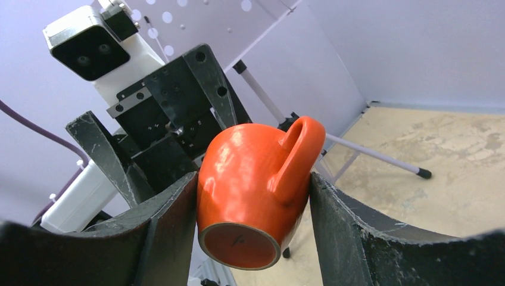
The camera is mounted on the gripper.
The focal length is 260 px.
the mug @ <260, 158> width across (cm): 5.6
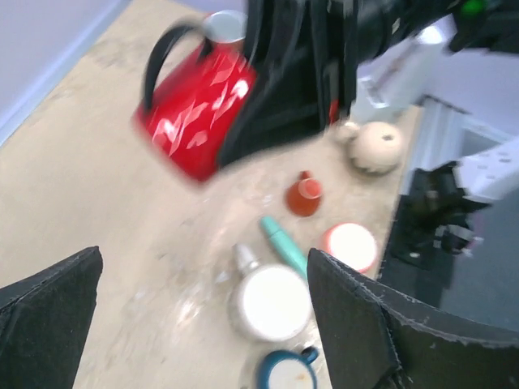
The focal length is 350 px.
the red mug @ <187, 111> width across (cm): 7.1
